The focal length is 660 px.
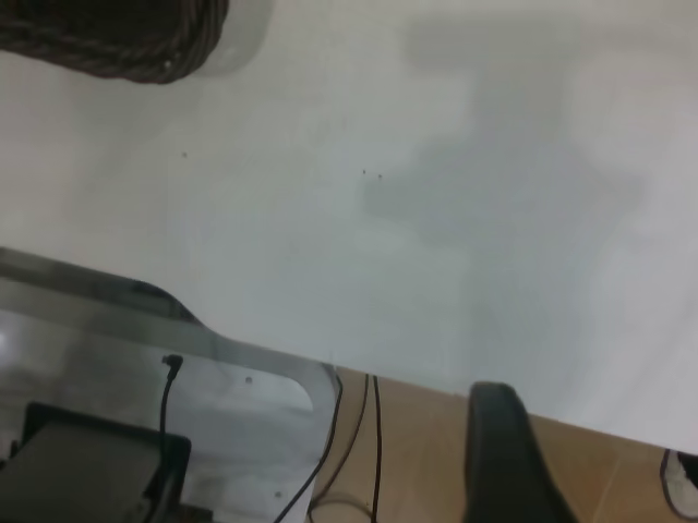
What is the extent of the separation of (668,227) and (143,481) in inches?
23.27

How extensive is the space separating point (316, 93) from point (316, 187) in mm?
55

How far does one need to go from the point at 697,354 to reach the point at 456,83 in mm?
225

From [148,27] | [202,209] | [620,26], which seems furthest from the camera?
[202,209]

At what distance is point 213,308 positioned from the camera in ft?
1.387

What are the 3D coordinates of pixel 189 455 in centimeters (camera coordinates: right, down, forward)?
(-19.1, 23.5, 82.6)

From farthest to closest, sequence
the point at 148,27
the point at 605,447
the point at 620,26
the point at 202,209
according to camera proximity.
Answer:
the point at 605,447
the point at 202,209
the point at 620,26
the point at 148,27

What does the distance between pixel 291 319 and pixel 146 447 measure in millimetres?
449

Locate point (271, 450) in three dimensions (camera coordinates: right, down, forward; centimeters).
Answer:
(-9.0, 22.9, 82.9)

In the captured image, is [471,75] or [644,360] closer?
[471,75]

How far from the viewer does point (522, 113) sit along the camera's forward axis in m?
0.379

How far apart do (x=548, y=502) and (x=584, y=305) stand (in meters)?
0.344

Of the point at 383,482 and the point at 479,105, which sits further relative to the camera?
the point at 383,482

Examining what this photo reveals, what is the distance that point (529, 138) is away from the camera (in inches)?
15.05

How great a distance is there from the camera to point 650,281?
0.402 metres

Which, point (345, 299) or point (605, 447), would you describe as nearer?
point (345, 299)

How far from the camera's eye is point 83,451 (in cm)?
75.6

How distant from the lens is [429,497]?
1492 millimetres

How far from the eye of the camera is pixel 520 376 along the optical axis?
42.5 cm

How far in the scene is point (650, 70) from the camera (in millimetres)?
368

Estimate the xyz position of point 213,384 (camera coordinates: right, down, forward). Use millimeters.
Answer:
(-157, 142, 804)

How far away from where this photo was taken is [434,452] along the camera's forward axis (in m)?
1.459

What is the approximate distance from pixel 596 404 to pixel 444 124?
0.670ft
